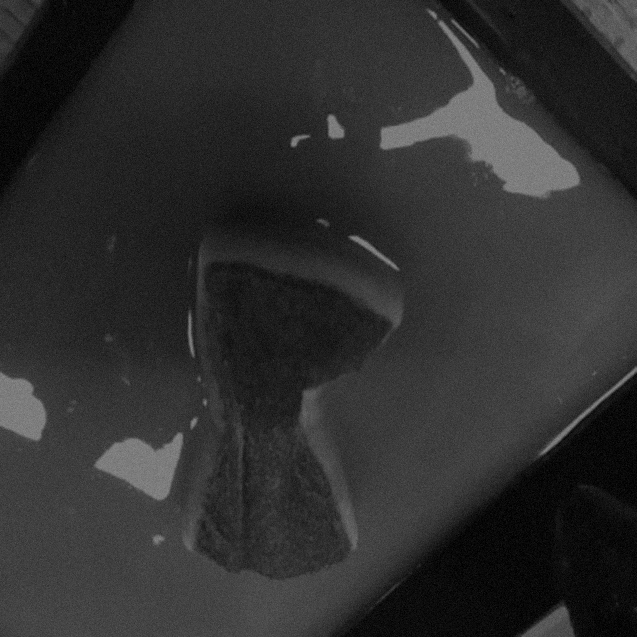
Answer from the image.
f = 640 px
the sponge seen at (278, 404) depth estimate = 16 centimeters
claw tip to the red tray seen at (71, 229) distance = 10 centimeters
